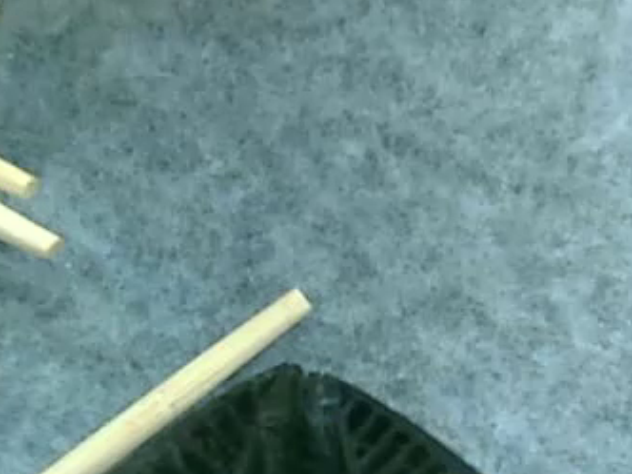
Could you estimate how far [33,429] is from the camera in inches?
5.49

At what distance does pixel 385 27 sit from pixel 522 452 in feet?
0.25

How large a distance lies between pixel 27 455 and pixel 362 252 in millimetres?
62

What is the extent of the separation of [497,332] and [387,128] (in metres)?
0.04

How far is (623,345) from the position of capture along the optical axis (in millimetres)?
140

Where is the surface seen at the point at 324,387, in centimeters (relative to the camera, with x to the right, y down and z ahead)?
(0.1, 2.1, 11.8)

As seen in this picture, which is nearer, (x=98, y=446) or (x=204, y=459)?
(x=204, y=459)

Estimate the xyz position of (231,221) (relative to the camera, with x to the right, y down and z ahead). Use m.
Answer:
(-0.014, -0.003, 0.144)

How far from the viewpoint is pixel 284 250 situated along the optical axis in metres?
0.14

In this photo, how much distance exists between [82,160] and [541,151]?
7.8 centimetres

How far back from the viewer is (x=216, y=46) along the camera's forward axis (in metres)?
0.15

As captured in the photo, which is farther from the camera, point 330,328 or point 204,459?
point 330,328

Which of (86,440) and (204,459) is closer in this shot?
(204,459)

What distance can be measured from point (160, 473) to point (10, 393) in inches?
1.96

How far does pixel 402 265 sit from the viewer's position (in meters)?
0.14

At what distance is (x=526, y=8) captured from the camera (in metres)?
0.15

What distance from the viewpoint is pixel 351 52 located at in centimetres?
14.9

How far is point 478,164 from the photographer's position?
0.14 m

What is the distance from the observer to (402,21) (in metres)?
0.15

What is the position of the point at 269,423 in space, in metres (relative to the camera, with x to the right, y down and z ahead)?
(-0.006, 0.024, 0.109)

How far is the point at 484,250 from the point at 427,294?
1.2cm
